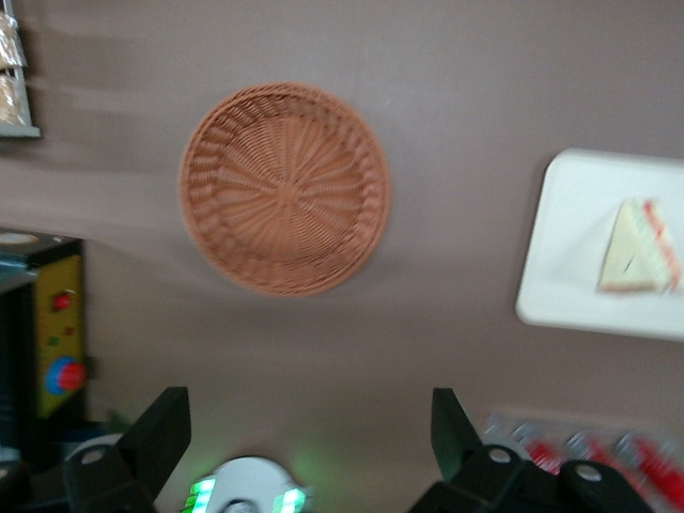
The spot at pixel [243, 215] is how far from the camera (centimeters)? 62.5
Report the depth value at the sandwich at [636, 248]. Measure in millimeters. 638
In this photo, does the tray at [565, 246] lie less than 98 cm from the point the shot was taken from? yes
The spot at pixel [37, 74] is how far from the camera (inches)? 23.1
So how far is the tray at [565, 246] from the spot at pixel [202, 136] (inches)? 22.0
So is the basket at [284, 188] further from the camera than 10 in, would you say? yes
